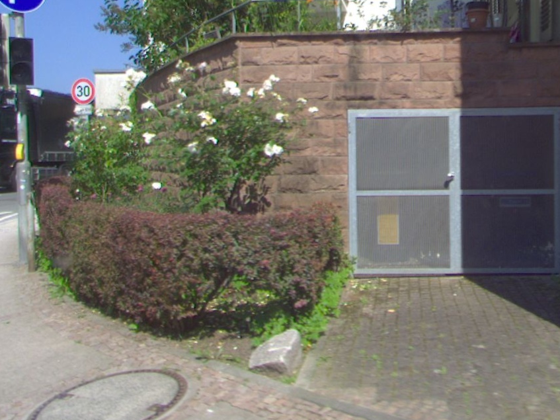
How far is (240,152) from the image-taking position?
5412mm

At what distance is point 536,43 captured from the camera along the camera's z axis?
746cm

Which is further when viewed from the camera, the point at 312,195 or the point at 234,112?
the point at 312,195

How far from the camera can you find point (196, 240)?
458 centimetres

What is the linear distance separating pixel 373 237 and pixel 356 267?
1580 millimetres

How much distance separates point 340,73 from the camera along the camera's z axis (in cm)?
650

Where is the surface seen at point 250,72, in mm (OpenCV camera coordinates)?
(-280, -1354, 6701)

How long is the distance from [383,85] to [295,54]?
0.95 meters

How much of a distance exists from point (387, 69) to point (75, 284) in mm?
3780

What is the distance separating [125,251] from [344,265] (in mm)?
2260

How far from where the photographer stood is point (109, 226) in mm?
5463

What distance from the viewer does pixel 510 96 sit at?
20.2 ft

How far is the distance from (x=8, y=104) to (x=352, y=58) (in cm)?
2338

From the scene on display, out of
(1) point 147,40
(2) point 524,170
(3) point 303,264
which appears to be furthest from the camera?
(1) point 147,40

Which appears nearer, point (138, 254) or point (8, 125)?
point (138, 254)

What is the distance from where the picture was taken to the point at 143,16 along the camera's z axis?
9.96m

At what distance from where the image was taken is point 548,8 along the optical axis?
6178 millimetres

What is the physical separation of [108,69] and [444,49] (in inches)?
470

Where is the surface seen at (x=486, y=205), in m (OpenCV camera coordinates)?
(2.57, -0.05, 7.83)

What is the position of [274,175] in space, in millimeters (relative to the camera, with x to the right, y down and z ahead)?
(-34, -276, 5461)

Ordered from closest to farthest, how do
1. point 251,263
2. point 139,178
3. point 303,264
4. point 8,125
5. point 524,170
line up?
point 251,263 → point 303,264 → point 524,170 → point 139,178 → point 8,125

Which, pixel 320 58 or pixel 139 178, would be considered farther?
pixel 139 178

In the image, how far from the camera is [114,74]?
16695mm
